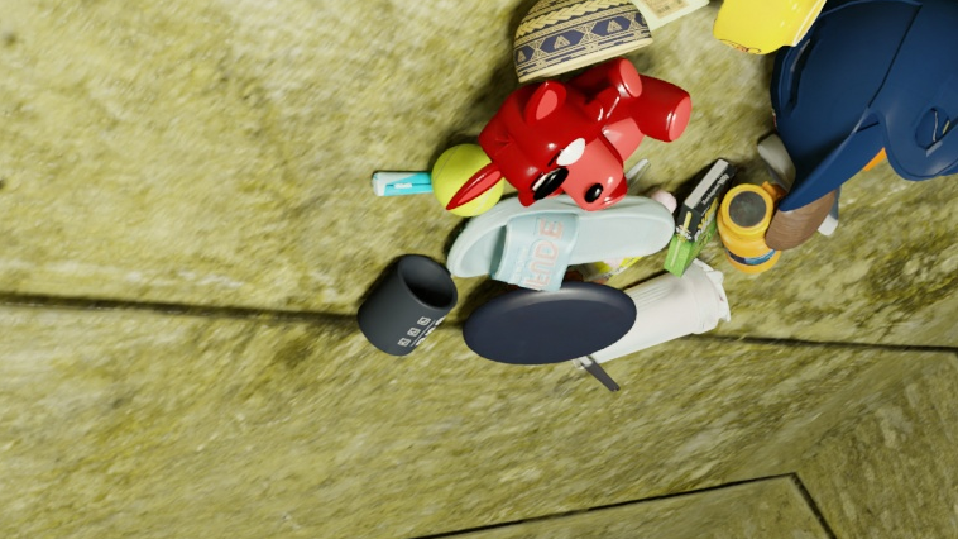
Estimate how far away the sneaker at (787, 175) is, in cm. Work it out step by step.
Opposite edges: (761, 138), (837, 227)
True size across the view ≈ 14.4 cm
Size in the image = √((837 - 761)² + (227 - 138)²) = 117 px
Focal length ≈ 1160 px
Distance = focal length · true size / size in the image = 1160 · 14.4 / 117 = 142.8 cm
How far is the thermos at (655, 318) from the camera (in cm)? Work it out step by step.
Opposite edges: (590, 356), (727, 299)
True size across the view ≈ 19.3 cm
Size in the image = √((727 - 590)² + (356 - 299)²) = 148 px
Distance = focal length · true size / size in the image = 1160 · 19.3 / 148 = 151.3 cm
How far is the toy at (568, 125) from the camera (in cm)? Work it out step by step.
Opposite edges: (449, 197), (686, 126)
True size across the view ≈ 21.4 cm
Size in the image = √((686 - 449)² + (197 - 126)²) = 247 px
Distance = focal length · true size / size in the image = 1160 · 21.4 / 247 = 100.5 cm
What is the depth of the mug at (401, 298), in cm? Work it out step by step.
Opposite edges: (440, 263), (371, 343)
True size across the view ≈ 10.8 cm
Size in the image = √((440 - 371)² + (343 - 263)²) = 106 px
Distance = focal length · true size / size in the image = 1160 · 10.8 / 106 = 118.2 cm
